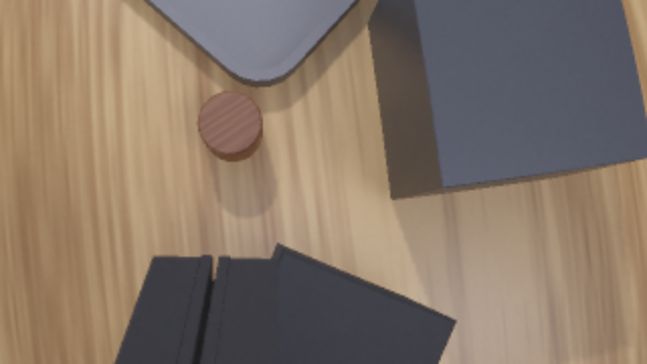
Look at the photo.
| the cylinder seen at x=231, y=126 range from camera | 18.9cm |
| the point at x=162, y=91 distance from the cube seen at x=504, y=67 | 11.6cm |
| the cube seen at x=504, y=67 camera depth | 15.4cm |
| depth of the point at x=162, y=91 | 20.9cm |
| the point at x=332, y=126 depth estimate | 21.4cm |
